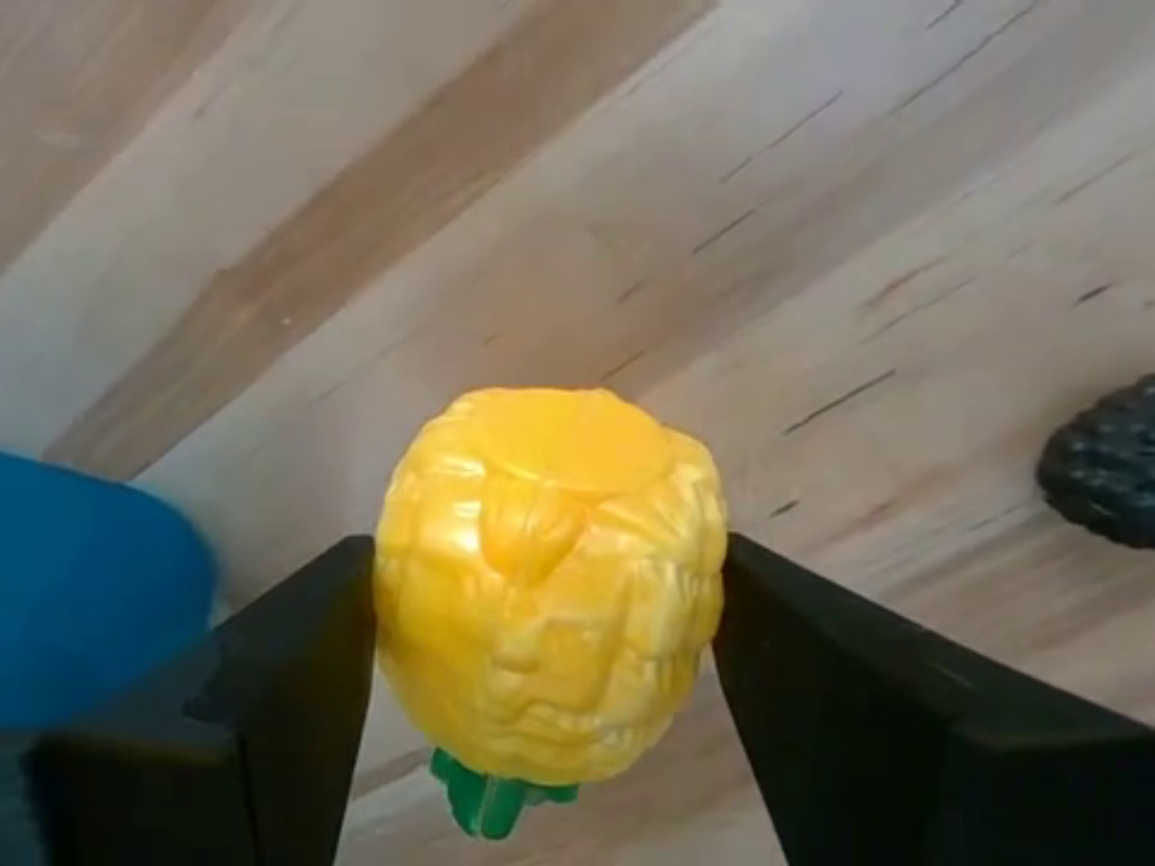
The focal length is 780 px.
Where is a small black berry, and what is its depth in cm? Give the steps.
Pixel: (1141, 453)
Edge pixels: (1133, 383), (1133, 547)
Size in the image = 547 - 383 = 164 px
Real size ~ 2.5 cm
Distance from the camera = focal length * real size / size in the image = 780 * 2.5 / 164 = 11.9 cm
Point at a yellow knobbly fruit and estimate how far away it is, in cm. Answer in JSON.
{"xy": [552, 578], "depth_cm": 8.5}
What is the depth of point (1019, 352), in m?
0.127
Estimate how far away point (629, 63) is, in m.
0.118
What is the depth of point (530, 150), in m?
0.125
